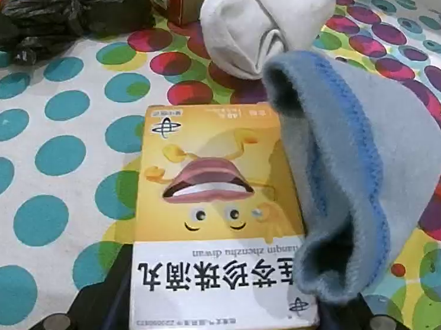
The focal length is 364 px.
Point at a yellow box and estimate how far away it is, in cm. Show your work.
Position in the image: (208, 222)
Endpoints: (134, 229), (302, 225)
Size in pixels = sqrt((302 - 134)^2 + (229 - 225)^2) = 168 px
Real size: about 4.9 cm
Distance from the camera = focal length * real size / size in pixels = 364 * 4.9 / 168 = 10.6 cm
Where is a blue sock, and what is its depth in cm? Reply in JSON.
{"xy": [362, 174], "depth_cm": 7.2}
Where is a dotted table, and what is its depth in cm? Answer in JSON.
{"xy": [1, 163], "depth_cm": 15.1}
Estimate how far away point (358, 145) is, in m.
0.073
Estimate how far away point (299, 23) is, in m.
0.177
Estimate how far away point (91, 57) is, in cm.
20.5
